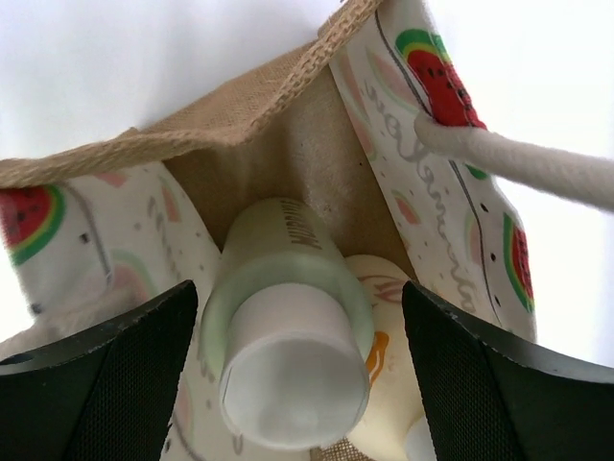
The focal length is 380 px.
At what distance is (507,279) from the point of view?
0.124 meters

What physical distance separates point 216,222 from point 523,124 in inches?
8.80

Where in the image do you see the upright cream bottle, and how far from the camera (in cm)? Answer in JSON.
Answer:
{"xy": [288, 322], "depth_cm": 11.5}

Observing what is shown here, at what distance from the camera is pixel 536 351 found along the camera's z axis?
3.19 inches

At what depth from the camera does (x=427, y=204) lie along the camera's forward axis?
0.621ft

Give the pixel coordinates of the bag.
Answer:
(240, 120)

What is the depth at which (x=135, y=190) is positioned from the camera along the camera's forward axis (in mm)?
157

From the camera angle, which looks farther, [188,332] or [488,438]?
[188,332]

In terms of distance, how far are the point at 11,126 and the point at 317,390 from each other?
0.236 m

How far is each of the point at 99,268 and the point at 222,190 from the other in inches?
5.42

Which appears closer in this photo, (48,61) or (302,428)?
(302,428)

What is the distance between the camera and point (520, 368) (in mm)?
69

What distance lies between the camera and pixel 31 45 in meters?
0.212

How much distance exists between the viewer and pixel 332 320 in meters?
0.121

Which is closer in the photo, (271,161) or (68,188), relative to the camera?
(68,188)

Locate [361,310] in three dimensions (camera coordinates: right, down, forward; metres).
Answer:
(0.021, 0.030, 0.147)

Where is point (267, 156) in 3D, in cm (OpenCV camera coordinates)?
(-2.6, -5.1, 24.6)

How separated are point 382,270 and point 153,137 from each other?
0.181 m

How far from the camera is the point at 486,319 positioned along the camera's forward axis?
15.6 cm
